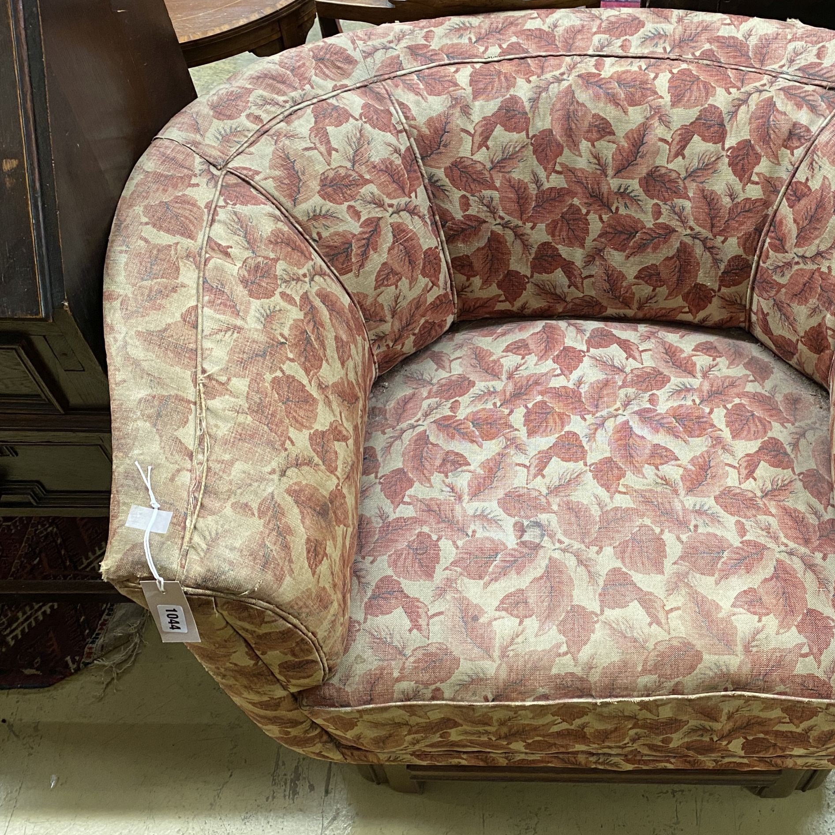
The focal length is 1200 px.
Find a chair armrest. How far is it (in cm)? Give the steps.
Location: (235, 425)
Endpoints: (188, 150), (293, 743)
Size in pixels = sqrt((293 - 188)^2 + (743 - 150)^2) = 602 px
True size ≈ 51.8 cm
Depth = focal length * true size / size in pixels = 1200 * 51.8 / 602 = 103.3 cm
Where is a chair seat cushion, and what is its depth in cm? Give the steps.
Location: (593, 526)
Endpoints: (360, 531), (831, 515)
Size in pixels = sqrt((831 - 360)^2 + (531 - 515)^2) = 471 px
True size ≈ 45.9 cm
Depth = focal length * true size / size in pixels = 1200 * 45.9 / 471 = 116.9 cm
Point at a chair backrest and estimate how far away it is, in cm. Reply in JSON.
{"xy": [632, 169], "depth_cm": 124.8}
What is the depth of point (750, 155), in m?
1.227
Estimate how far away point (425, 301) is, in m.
1.277
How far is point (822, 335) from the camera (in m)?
1.229
